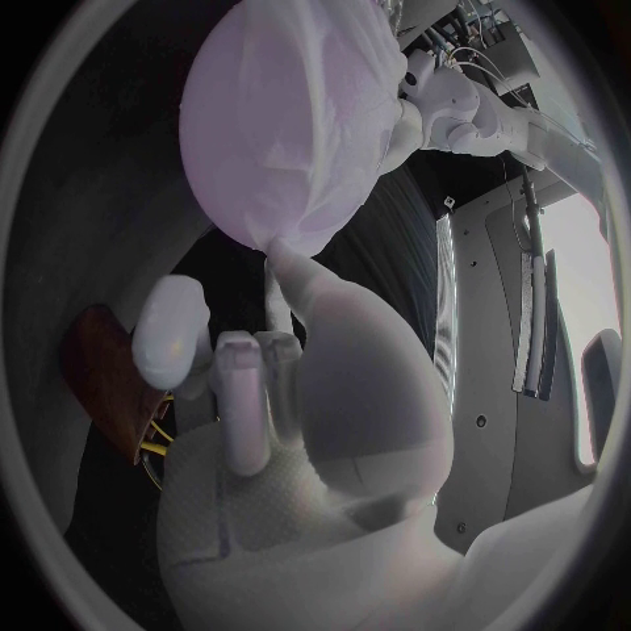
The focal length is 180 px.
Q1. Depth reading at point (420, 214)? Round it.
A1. ~1.6 m.

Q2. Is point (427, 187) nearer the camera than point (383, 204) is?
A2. No.

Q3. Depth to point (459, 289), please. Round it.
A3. ~1.4 m.

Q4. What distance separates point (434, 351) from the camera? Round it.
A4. ~1.3 m.

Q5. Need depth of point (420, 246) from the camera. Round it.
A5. ~1.5 m.

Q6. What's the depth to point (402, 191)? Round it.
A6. ~1.5 m.

